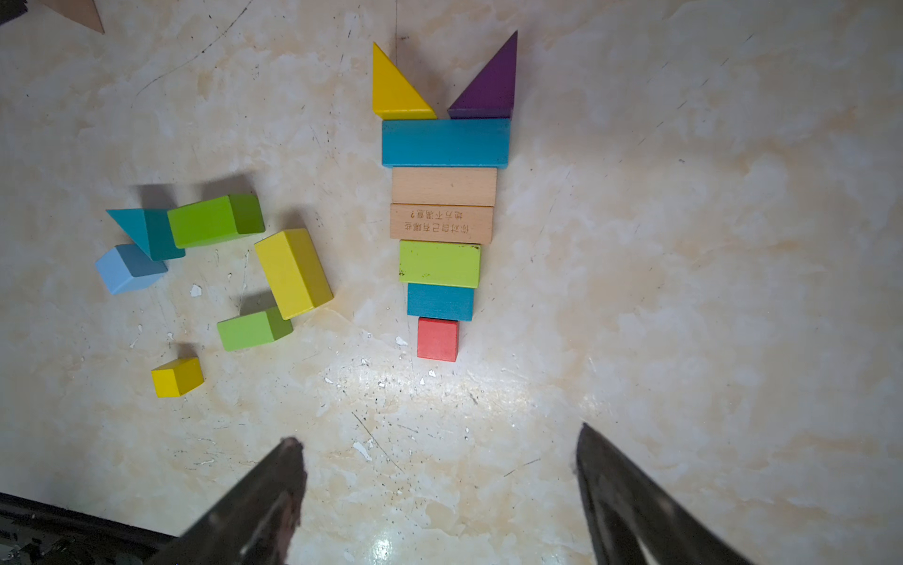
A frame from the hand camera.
Scanning this photo from top to bottom, which do you reach first, the blue block at pixel (418,142) or the blue bar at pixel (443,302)?

the blue block

If a printer prints this photo starting from its bottom edge, which of the blue block at pixel (418,142) or the red cube at pixel (437,332) gets printed first?

the red cube

